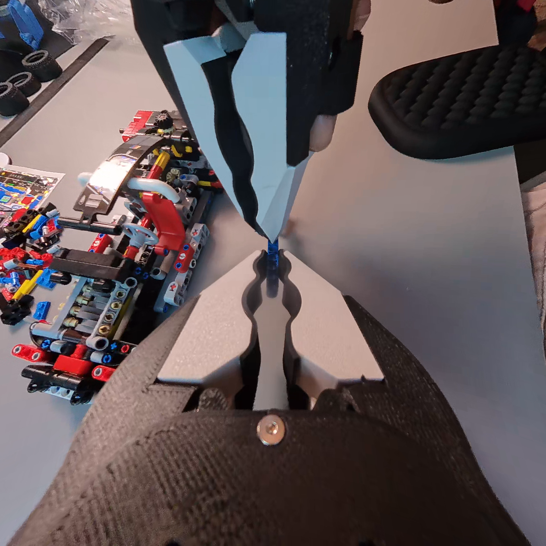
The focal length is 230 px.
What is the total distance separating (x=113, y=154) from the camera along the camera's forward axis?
16.1 cm

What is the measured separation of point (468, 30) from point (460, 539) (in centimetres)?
48.7

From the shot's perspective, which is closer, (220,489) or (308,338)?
(220,489)

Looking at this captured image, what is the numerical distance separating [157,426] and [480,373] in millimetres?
183

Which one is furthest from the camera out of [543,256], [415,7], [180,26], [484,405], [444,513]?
[415,7]

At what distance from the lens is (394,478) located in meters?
0.043

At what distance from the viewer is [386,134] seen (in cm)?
22.8

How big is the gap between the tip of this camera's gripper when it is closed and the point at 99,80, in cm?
42.5

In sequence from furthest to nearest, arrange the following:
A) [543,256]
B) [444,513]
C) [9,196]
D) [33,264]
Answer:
[9,196], [33,264], [543,256], [444,513]

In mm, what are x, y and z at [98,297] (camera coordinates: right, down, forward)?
(-119, 16, 156)

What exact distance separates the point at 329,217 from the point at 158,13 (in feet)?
0.515

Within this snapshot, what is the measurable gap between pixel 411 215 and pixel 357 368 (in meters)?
0.175

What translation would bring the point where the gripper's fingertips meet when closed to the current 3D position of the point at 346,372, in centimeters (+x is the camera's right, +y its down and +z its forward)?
(2.1, 4.3, -8.6)

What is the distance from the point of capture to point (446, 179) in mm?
205

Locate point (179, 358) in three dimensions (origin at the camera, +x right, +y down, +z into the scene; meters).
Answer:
(-0.028, 0.026, 0.069)

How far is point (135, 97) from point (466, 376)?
469 mm

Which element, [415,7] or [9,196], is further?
[415,7]

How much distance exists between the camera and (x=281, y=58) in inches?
2.89

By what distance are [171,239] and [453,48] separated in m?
0.403

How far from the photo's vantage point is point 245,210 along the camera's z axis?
0.140 meters

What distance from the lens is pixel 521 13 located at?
2.103 feet

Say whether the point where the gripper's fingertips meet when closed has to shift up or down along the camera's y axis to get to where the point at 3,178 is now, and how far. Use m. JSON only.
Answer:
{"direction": "up", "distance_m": 0.096}

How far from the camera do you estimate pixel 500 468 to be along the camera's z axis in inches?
4.89

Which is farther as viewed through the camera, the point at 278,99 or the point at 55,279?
the point at 55,279

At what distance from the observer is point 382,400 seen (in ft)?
0.195

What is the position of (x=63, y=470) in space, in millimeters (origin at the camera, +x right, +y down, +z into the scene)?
(-43, 41, 47)

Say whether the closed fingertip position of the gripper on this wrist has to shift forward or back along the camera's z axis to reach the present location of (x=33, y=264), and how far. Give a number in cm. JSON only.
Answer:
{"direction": "forward", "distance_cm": 5.8}
